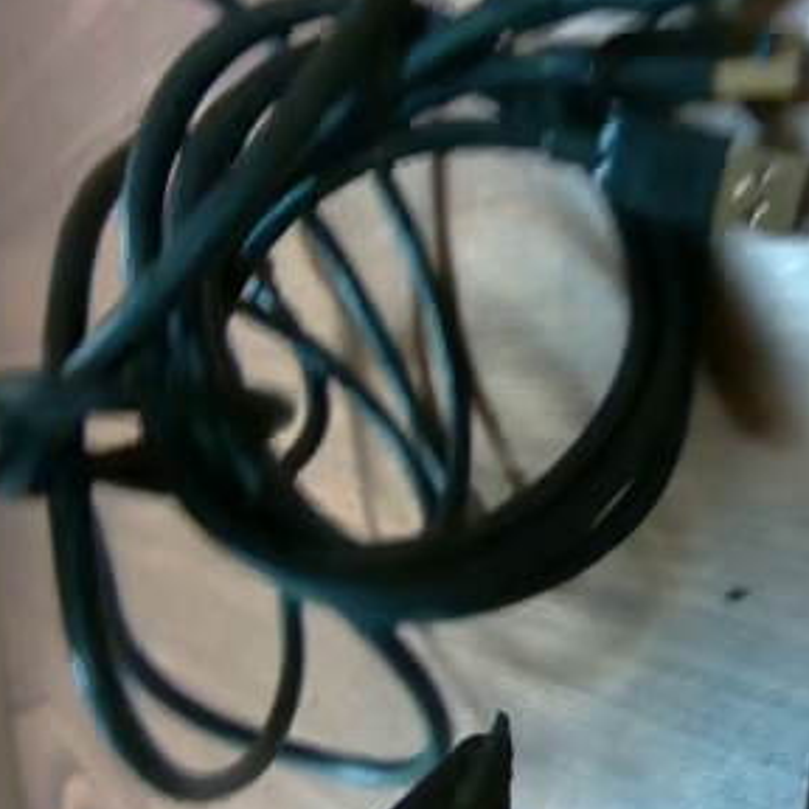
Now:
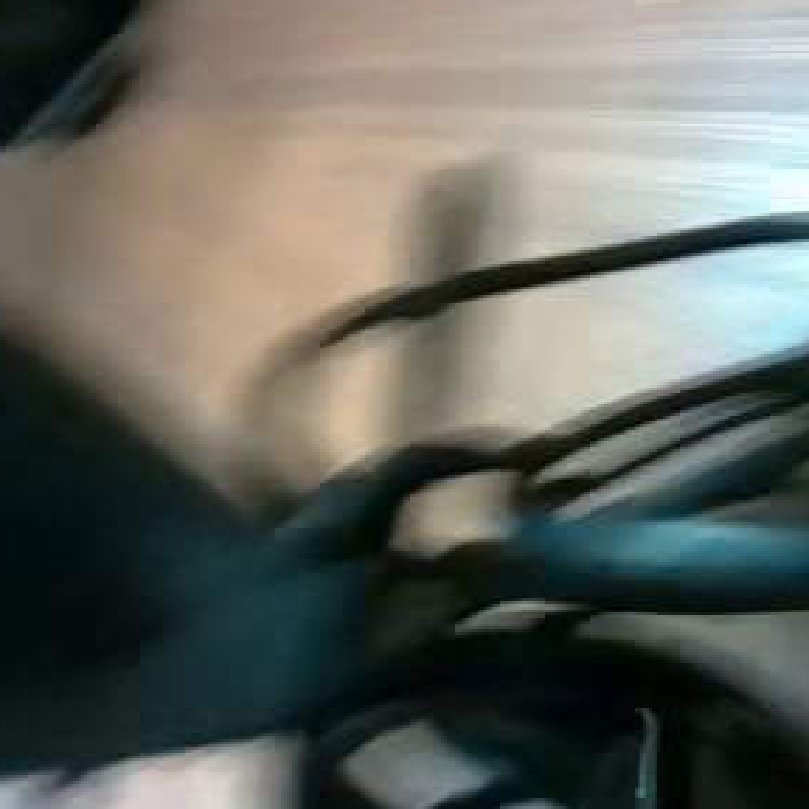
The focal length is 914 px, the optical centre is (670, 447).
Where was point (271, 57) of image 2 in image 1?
[60, 137]
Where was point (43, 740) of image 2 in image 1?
on the gripper
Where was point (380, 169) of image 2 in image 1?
hidden
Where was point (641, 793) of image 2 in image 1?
on the gripper
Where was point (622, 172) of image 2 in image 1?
hidden
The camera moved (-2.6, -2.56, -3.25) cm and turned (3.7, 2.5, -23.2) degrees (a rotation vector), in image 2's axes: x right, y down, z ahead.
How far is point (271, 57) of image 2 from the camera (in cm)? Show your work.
Match in image 1: (60, 137)
Lens distortion: too large to triangulate
Depth ≈ 44.0 cm
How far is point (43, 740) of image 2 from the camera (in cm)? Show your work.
Match in image 1: it moves with the camera, so can't triangulate
Depth ≈ 8.7 cm
